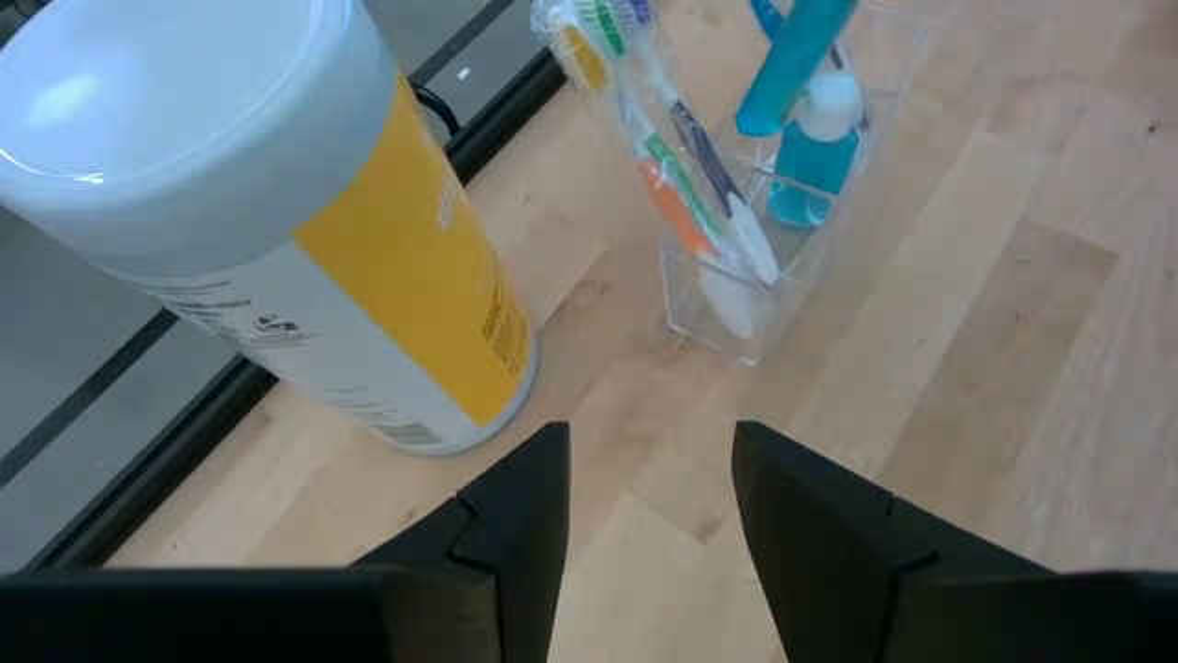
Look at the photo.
What is the position of the small teal tube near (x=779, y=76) in centimetres, measured from the camera along the axes x right, y up, z forward? 7.5, 10.6, 24.0
Please state where the small blue bottle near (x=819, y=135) is relative to the camera as three numbers (x, y, z) in centimetres, using axes x right, y up, z forward. 10.4, 9.3, 27.2
